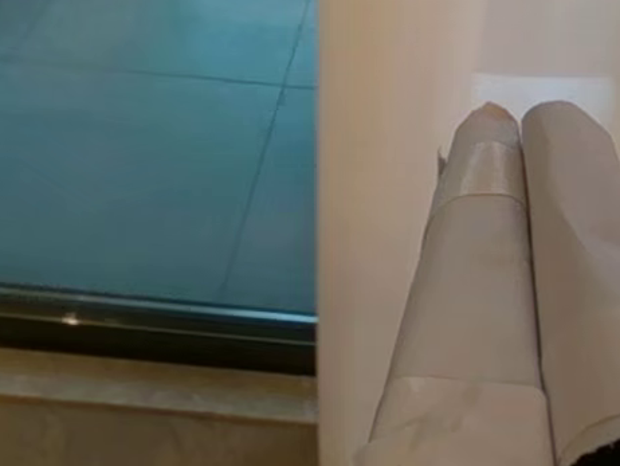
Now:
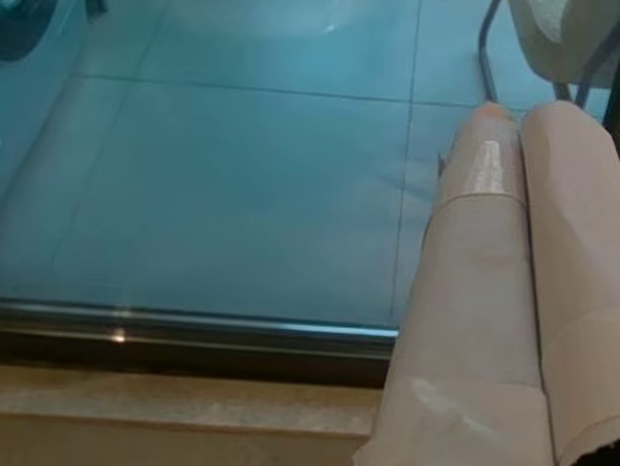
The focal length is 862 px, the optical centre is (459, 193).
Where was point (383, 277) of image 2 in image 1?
[191, 254]
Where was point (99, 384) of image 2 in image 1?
out of view
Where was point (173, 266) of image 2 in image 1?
out of view
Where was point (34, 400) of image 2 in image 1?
out of view
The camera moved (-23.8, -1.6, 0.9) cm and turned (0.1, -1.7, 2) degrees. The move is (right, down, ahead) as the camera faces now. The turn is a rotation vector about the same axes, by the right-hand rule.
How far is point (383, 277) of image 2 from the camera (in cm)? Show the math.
Match in image 1: (191, 254)
Lens distortion: small
With the camera's turn undone = (191, 254) rotated by (-0.1, 1.7, -2) degrees = (221, 264)
Parallax in x = 221 − 383 = -162 px
Pixels from centre = 221 − 459 = -238 px
Depth = (focal length × move right − pixels from centre × move ahead) ÷ parallax = (862 × (-23.8) − (-238) × 0.9) ÷ (-162) = (-20515.6 − (-214.2)) ÷ (-162) = -20301.4 ÷ (-162) = 125.3 cm
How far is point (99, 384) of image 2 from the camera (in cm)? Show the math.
Match in image 1: out of view, so can't triangulate
Depth ≈ 132.4 cm
